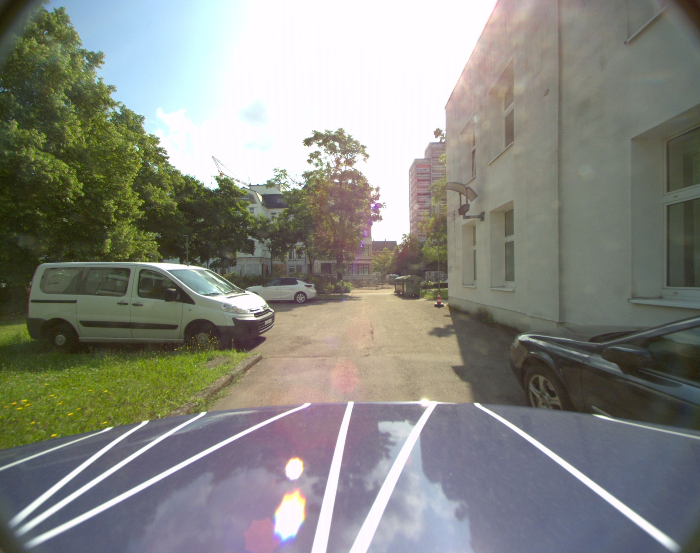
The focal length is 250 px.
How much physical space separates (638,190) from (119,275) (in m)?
8.72

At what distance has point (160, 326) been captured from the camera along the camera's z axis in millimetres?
4678

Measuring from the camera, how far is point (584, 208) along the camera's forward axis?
4.10 meters

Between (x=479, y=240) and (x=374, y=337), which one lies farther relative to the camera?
(x=479, y=240)

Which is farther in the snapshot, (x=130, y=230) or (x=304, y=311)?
(x=130, y=230)

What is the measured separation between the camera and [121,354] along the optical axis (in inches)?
187

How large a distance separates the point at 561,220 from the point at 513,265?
1726mm

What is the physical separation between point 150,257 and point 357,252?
12676mm

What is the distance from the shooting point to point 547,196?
511cm

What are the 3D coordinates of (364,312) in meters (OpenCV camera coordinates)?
(0.59, 1.54, 11.50)

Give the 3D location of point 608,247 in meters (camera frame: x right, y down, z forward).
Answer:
(3.90, -0.48, 3.73)

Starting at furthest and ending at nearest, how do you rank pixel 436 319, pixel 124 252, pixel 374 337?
pixel 124 252
pixel 436 319
pixel 374 337

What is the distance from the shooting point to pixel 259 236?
20.2m

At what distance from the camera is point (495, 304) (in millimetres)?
7099

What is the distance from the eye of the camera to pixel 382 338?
6698 mm

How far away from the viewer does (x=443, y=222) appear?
70.4 feet

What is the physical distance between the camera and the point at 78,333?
4.73m

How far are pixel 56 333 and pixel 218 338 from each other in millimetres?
3174

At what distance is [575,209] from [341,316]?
24.5ft

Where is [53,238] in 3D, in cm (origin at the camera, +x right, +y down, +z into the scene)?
(-1117, -155, 923)

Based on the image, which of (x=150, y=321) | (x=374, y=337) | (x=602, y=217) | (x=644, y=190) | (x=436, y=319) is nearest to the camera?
(x=644, y=190)

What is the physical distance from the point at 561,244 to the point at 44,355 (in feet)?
33.7

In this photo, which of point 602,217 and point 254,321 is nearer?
point 602,217
